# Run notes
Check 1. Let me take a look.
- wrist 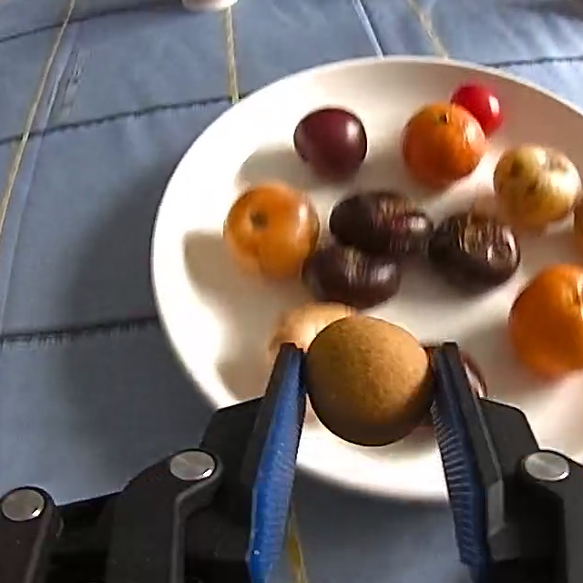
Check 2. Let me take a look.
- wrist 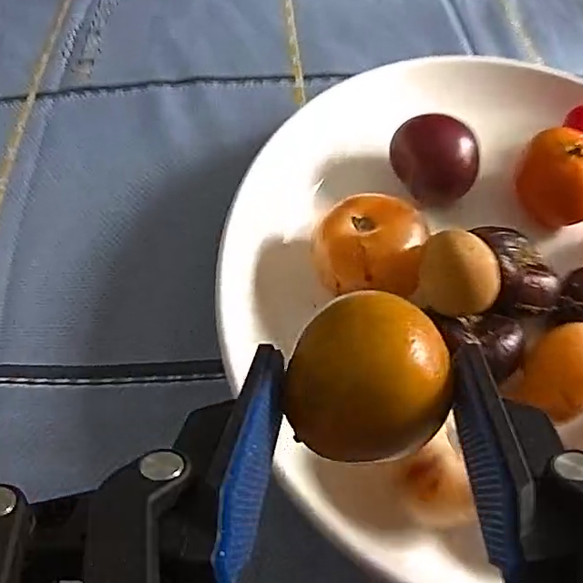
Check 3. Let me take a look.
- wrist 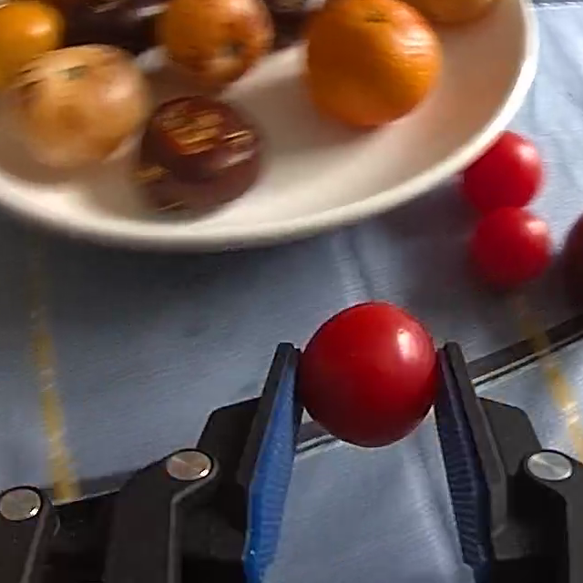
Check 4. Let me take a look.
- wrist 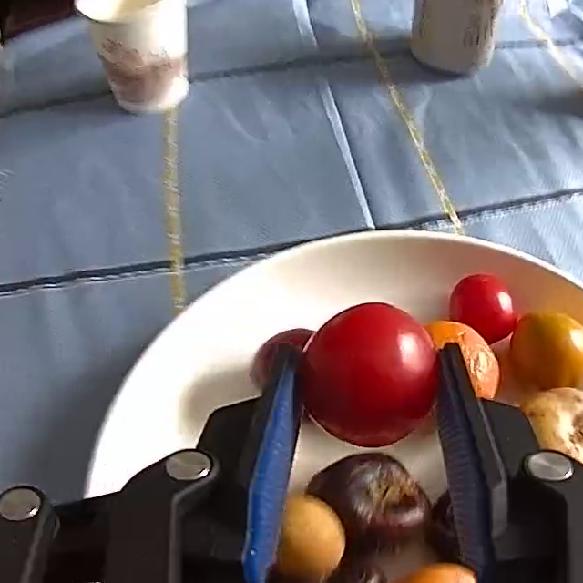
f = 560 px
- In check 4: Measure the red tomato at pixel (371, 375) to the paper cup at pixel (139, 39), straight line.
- 28.8 cm
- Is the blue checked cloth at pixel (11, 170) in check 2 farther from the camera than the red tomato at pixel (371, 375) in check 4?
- yes
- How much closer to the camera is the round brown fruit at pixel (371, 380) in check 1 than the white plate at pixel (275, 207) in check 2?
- 10.6 cm
